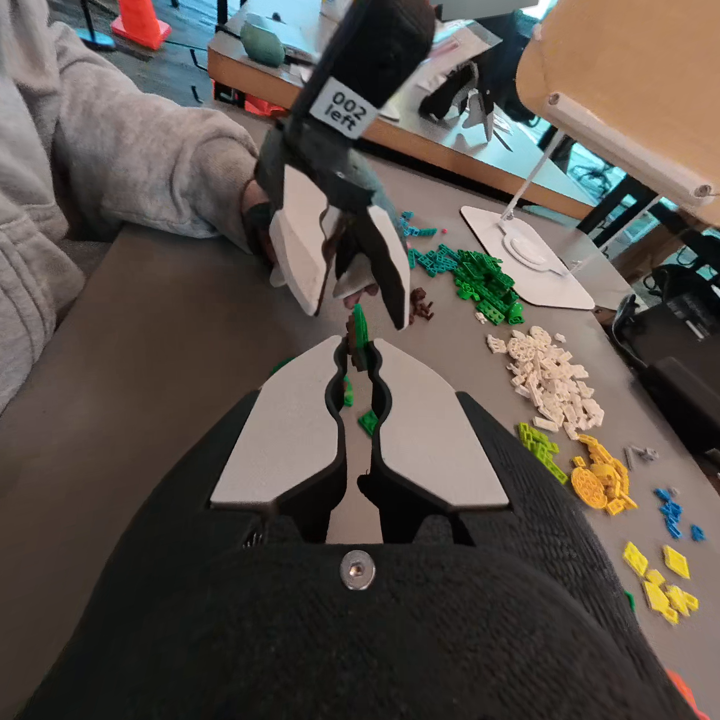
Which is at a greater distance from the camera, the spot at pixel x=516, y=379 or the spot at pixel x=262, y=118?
the spot at pixel x=262, y=118
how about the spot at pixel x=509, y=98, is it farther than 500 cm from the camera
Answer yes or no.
no
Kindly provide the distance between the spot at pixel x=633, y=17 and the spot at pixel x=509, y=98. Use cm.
about 240.5 cm
